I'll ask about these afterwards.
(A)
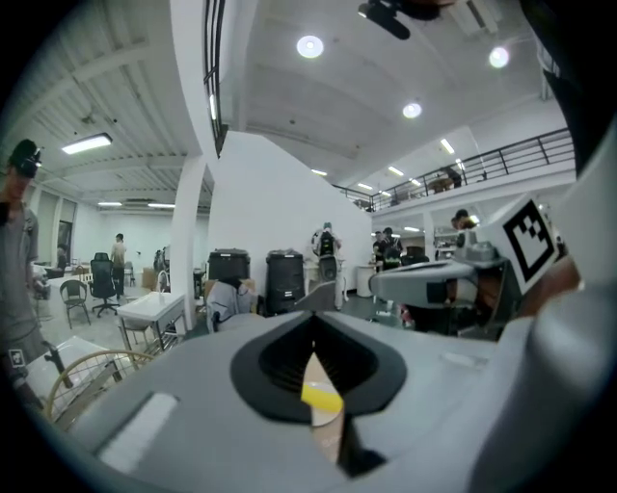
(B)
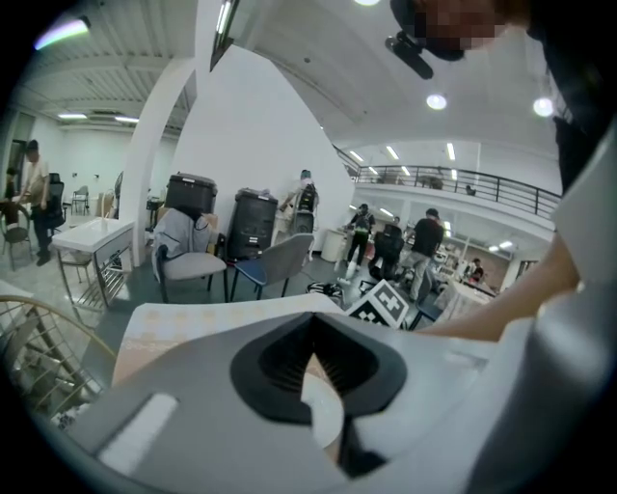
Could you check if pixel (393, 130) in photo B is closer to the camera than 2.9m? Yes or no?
No.
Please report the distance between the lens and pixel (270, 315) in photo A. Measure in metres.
1.98
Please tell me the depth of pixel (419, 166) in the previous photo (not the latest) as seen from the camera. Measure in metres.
5.99
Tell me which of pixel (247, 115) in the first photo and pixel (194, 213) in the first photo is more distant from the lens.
pixel (247, 115) in the first photo
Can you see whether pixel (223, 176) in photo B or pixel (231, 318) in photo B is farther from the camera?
pixel (223, 176) in photo B
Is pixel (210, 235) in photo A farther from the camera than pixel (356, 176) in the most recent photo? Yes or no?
No.
